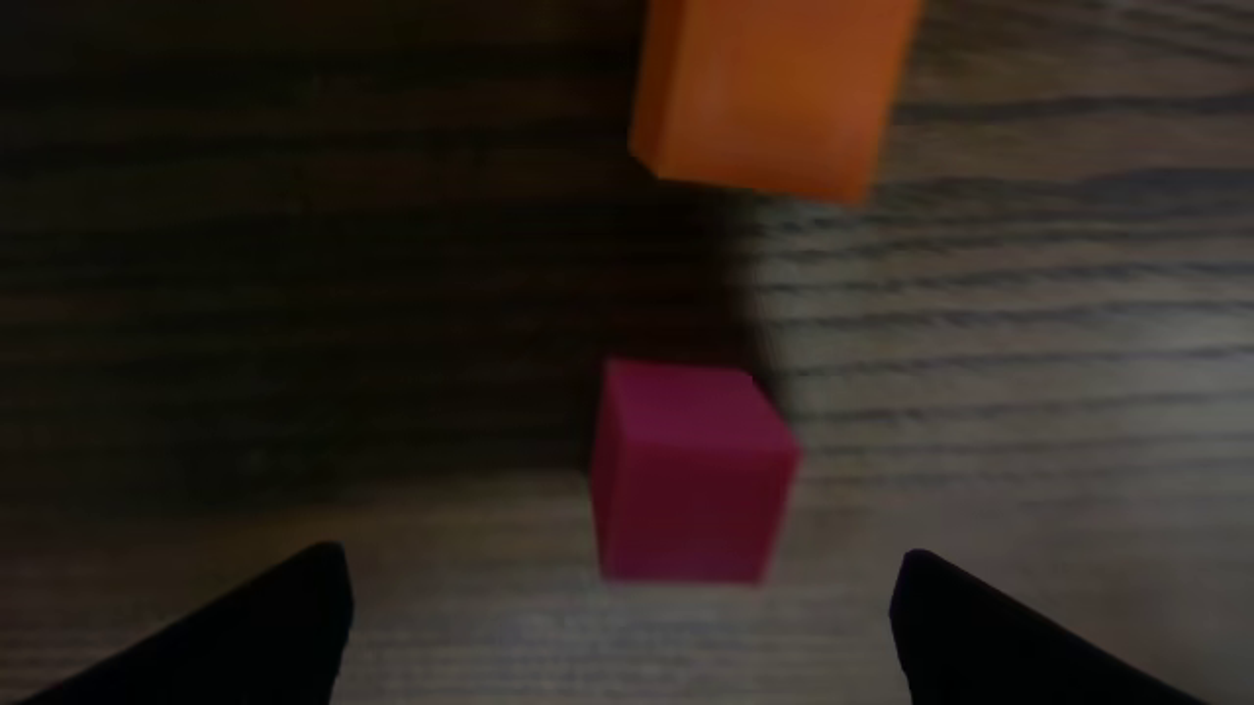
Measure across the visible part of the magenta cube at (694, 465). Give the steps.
Actual span ~ 3.5 cm
Endpoints: (684, 580), (703, 366)
Span in the image = sqrt((703 - 684)**2 + (580 - 366)**2) = 215 px
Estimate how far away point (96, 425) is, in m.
0.102
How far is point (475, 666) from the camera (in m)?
0.132
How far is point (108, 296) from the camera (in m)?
0.094
